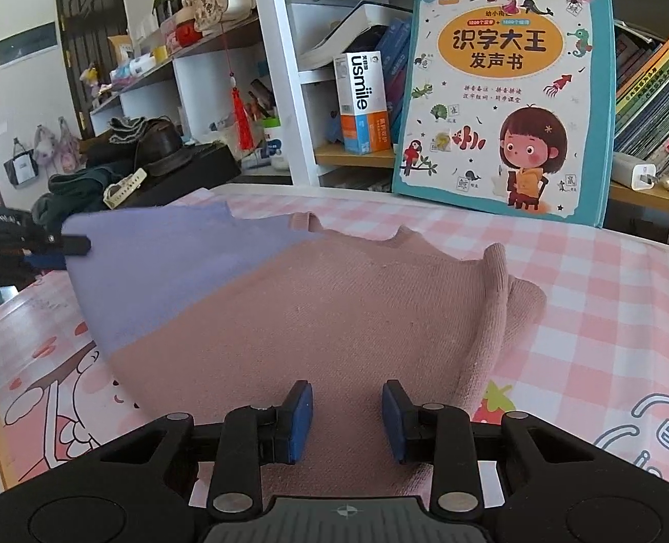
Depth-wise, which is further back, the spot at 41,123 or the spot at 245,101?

Given the spot at 41,123 and the spot at 245,101, the farther one from the lens is the spot at 41,123.

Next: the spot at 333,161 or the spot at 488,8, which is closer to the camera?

Out of the spot at 333,161 and the spot at 488,8, closest to the camera is the spot at 488,8.

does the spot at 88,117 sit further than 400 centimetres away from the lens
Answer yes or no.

no

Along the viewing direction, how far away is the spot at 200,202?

Seen from the camera, the spot at 200,202 lies at a depth of 60.2 centimetres.

